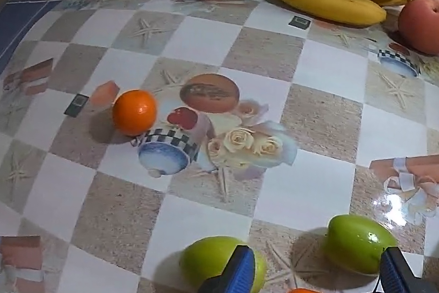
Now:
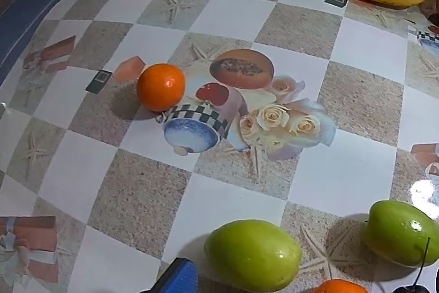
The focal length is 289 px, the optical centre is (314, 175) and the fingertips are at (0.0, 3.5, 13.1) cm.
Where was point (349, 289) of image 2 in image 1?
out of view
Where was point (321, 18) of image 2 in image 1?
[284, 41]
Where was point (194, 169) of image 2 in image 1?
[168, 190]
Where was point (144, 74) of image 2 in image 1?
[119, 100]
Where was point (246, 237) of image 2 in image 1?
[216, 252]
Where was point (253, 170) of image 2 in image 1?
[221, 190]
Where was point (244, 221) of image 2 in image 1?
[214, 238]
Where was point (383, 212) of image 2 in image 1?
[340, 226]
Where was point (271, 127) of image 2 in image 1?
[237, 149]
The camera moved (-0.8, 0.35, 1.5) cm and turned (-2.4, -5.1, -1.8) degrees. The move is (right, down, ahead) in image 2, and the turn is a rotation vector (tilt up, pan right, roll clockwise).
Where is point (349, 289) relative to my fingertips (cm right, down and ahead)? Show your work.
Same point in image 1: out of view, so can't triangulate
Estimated depth ≈ 14.0 cm
Right of the camera ≈ 1.8 cm
Down from the camera ≈ 5.8 cm
From the fingertips = (right, down, depth) - fingertips = (1.8, 5.8, 14.0) - (0.0, 3.5, 13.1) = (1.8, 2.3, 0.9) cm
Would closing now pinch that exact spot? no
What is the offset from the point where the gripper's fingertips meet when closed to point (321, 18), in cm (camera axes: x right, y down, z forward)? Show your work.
Same point in image 1: (284, 41)
Lens distortion: too large to triangulate
Estimated depth ≈ 23.9 cm
Right of the camera ≈ 0.6 cm
Down from the camera ≈ -14.5 cm
From the fingertips = (right, down, depth) - fingertips = (0.6, -14.5, 23.9) - (0.0, 3.5, 13.1) = (0.6, -18.0, 10.8) cm
Would closing now pinch that exact spot? no
